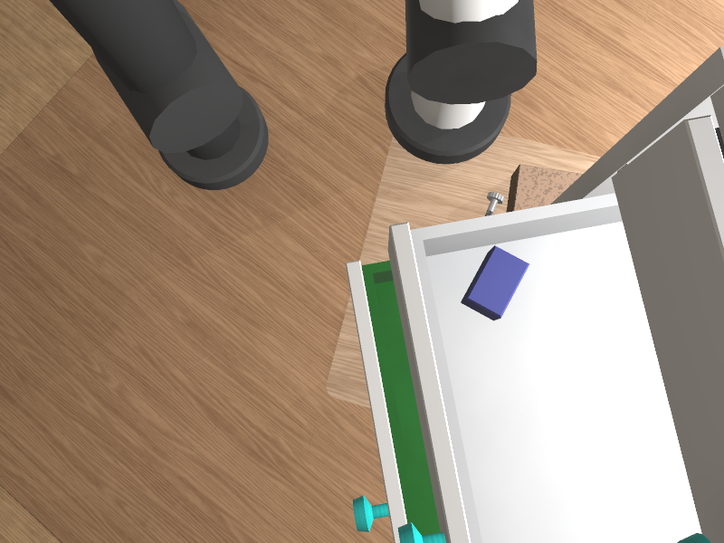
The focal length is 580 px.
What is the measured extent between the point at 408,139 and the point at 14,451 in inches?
21.92

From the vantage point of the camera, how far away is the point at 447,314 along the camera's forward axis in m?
0.427

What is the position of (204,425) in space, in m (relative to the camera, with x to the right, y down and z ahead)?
(-0.174, 0.170, 0.639)

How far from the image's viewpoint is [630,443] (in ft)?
1.342

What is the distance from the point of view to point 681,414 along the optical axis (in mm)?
305

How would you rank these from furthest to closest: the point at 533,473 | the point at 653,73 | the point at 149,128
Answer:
the point at 653,73, the point at 149,128, the point at 533,473

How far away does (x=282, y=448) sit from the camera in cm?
63.3

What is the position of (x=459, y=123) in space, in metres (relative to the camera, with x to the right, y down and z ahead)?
(0.106, -0.161, 0.630)

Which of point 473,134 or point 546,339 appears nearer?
point 546,339

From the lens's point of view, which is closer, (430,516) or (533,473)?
(533,473)

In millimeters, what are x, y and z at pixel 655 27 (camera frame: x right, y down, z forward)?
(352, -292, 694)

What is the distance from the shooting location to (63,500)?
0.632 m

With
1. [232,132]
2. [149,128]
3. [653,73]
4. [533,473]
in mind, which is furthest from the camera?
[653,73]

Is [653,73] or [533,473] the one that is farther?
[653,73]

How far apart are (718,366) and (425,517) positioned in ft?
1.023

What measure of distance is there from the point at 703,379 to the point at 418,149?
427 millimetres

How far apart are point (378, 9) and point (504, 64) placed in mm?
300

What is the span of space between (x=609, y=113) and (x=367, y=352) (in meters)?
0.445

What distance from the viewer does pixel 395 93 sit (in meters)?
0.652

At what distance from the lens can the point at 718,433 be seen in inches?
10.75

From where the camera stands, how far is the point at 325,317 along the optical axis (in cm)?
65.3

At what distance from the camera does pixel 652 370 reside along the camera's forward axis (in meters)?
0.416

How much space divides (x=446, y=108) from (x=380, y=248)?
17.0cm
